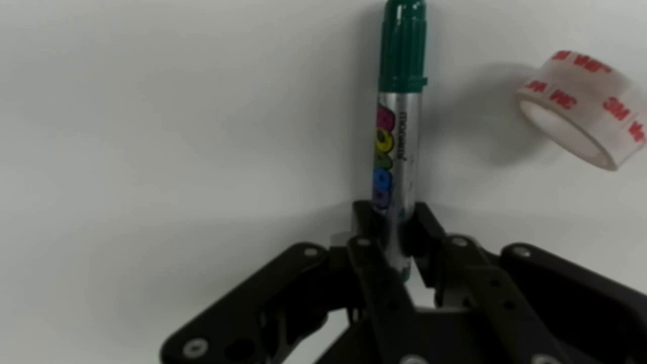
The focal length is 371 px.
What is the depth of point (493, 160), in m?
0.163
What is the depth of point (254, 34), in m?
0.146
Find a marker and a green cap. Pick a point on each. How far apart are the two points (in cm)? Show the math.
Marker: at (399, 147), depth ~ 14.3 cm
Green cap: at (403, 48), depth ~ 13.2 cm
Difference across the image ~ 3.4 cm
Depth difference = 14.3 - 13.2 = 1.1 cm
Distance = sqrt(difference across the image**2 + depth difference**2) = sqrt(3.4**2 + 1.1**2) = 3.6 cm
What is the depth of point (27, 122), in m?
0.158
